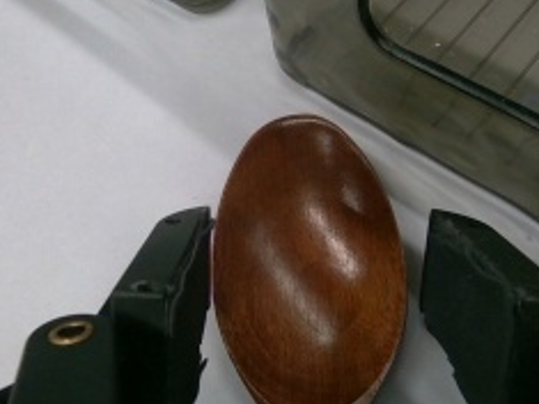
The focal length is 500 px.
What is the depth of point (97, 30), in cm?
16.5
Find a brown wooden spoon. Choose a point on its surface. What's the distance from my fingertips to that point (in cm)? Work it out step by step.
Where the fingertips would meet: at (307, 238), depth ≈ 11.2 cm
Brown wooden spoon: at (310, 278), depth ≈ 8.8 cm
Forward = object depth - fingertip depth = 8.8 - 11.2 = -2.4 cm
Right of the fingertips ≈ -0.1 cm
Down from the fingertips ≈ 0.6 cm
Total distance = √(forward² + right² + down²) = √((-2.4)² + (-0.1)² + 0.6²) = 2.5 cm
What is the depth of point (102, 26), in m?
0.166
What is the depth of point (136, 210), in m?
0.132
